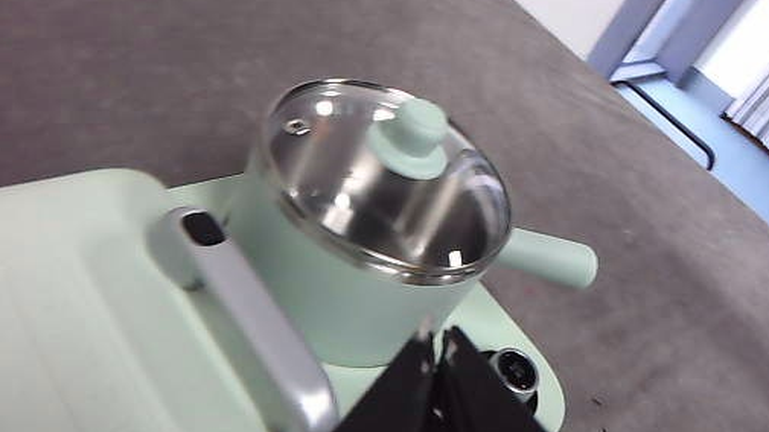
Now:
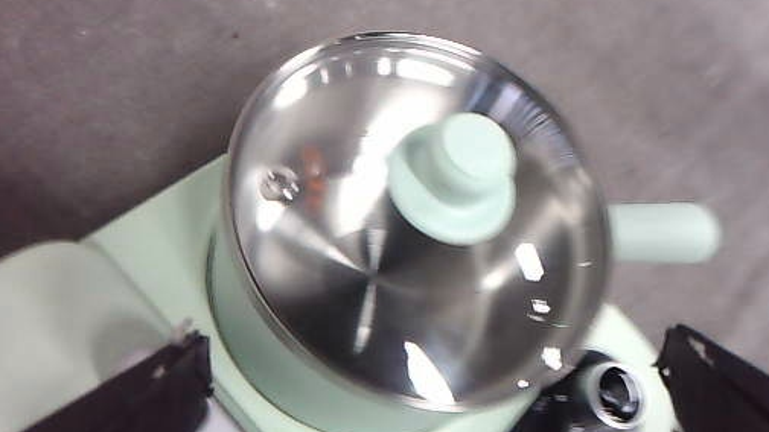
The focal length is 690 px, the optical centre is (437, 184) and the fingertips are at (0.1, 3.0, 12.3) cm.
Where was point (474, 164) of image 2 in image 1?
[425, 122]
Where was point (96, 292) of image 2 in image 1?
[153, 199]
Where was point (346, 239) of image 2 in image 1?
[336, 164]
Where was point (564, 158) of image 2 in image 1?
[479, 159]
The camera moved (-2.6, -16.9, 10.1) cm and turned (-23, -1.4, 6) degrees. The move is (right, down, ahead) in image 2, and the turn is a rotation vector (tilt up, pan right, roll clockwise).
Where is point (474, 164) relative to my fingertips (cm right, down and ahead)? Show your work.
In image 1: (425, 122)
Lens distortion: small
Without the rotation = (425, 122) rotated by (23, 1.4, -6) degrees = (418, -183)
Parallax in y = -183 - 164 = -347 px
Pixels from centre = -183 - 184 = -367 px
Depth = (focal length · move down - pixels from centre · move ahead) / parallax = (690 · (-16.9) - (-367) · 10.1) / (-347) = (-11661 - (-3706.7)) / (-347) = -7954.3 / (-347) = 22.9 cm
Right of the camera = (x - centre x) · depth / focal length = (474 - 437) · 22.9 / 690 = 1.2 cm
Down from the camera = (y - centre y) · depth / focal length = (164 - 184) · 22.9 / 690 = -0.7 cm
Offset = (right, down, depth) - fingertips = (1.2, -0.7, 22.9) - (0.1, 3.0, 12.3) = (1.1, -3.7, 10.6) cm
Between the fingers? no
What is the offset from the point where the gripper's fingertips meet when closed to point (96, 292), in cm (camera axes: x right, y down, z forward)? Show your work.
In image 1: (153, 199)
Lens distortion: small
Without the rotation = (153, 199) rotated by (23, 1.4, -6) degrees = (143, -57)
Parallax in y = -57 - 292 = -349 px
Pixels from centre = -57 - 184 = -241 px
Depth = (focal length · move down - pixels from centre · move ahead) / parallax = (690 · (-16.9) - (-241) · 10.1) / (-349) = (-11661 - (-2434.1)) / (-349) = -9226.9 / (-349) = 26.4 cm
Right of the camera = (x - centre x) · depth / focal length = (96 - 437) · 26.4 / 690 = -13.0 cm
Down from the camera = (y - centre y) · depth / focal length = (292 - 184) · 26.4 / 690 = 4.1 cm
Offset = (right, down, depth) - fingertips = (-13.0, 4.1, 26.4) - (0.1, 3.0, 12.3) = (-13.1, 1.1, 14.1) cm
Between the fingers? no
